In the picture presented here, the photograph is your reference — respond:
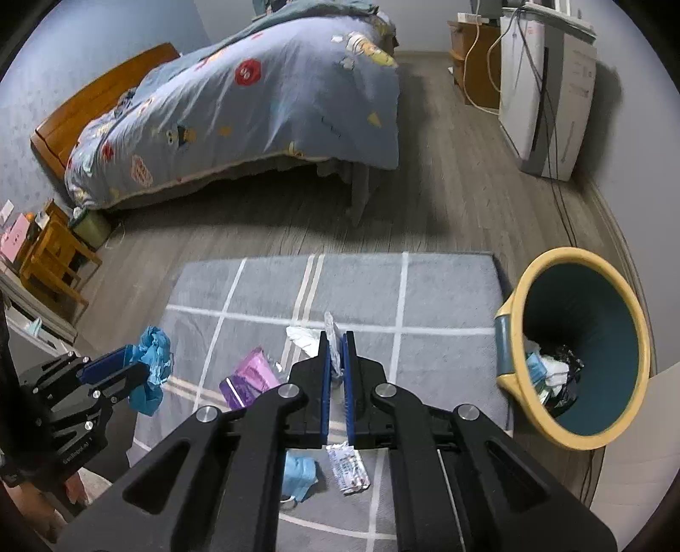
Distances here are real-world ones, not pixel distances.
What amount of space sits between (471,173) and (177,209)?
1.225 meters

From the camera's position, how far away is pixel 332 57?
1.315ft

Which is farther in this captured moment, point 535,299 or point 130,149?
point 130,149

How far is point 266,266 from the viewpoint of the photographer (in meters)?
0.388

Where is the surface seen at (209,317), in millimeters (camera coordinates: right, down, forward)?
(-194, 60, 362)

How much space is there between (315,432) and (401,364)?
22.4 cm

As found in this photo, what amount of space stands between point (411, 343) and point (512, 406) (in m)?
0.140

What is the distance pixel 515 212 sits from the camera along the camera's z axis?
623 millimetres

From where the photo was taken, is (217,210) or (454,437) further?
(217,210)

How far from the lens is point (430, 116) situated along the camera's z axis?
1.012m

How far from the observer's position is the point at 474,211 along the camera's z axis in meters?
0.654

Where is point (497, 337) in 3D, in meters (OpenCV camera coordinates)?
(0.175, 0.065, 0.241)

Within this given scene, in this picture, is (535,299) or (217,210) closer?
(535,299)

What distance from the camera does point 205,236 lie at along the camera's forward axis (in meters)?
0.847

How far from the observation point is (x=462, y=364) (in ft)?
0.819

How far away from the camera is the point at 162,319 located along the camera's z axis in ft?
1.241

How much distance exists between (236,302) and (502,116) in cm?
121.4
